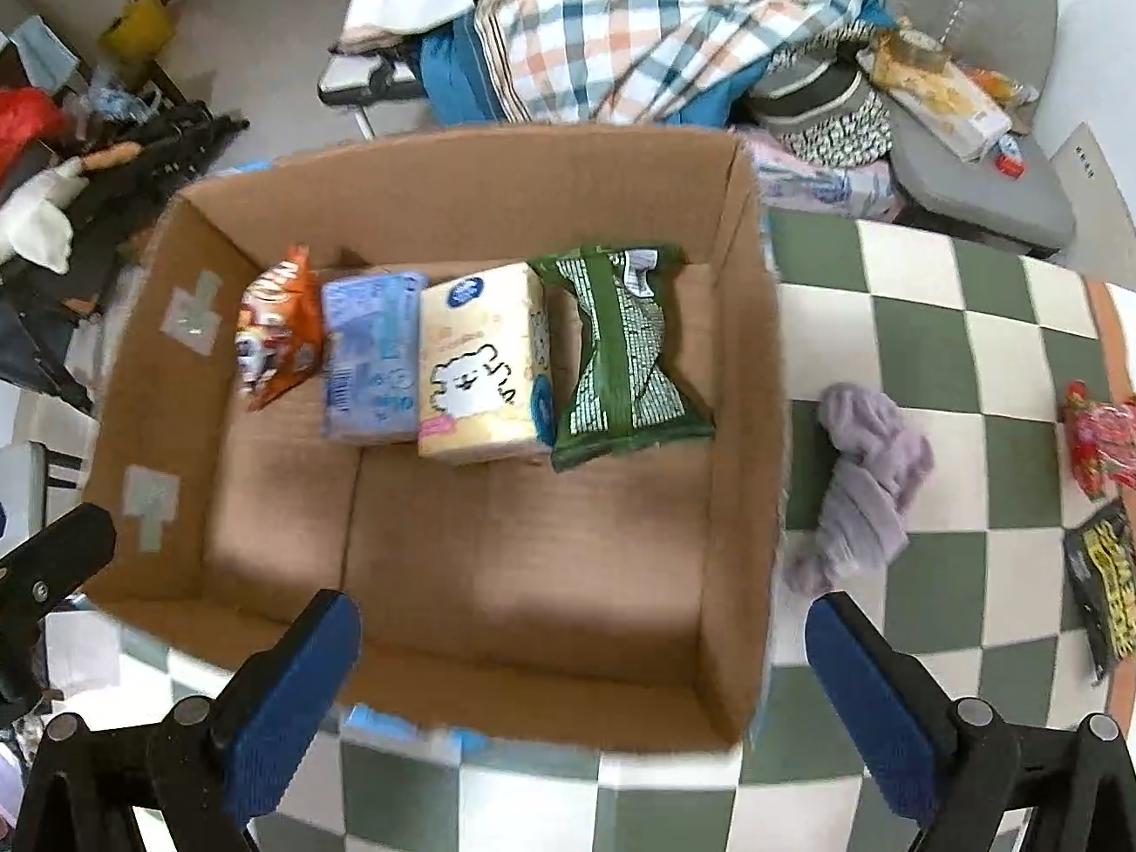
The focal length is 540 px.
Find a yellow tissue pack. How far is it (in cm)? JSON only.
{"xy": [480, 364], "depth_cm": 24.9}
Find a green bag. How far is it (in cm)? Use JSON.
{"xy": [629, 351], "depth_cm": 24.5}
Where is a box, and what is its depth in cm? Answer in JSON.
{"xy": [747, 407], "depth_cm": 21.2}
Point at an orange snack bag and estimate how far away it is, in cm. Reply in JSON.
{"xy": [278, 330], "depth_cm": 27.0}
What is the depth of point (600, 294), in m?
0.247
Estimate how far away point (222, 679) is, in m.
0.280
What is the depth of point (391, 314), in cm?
27.1
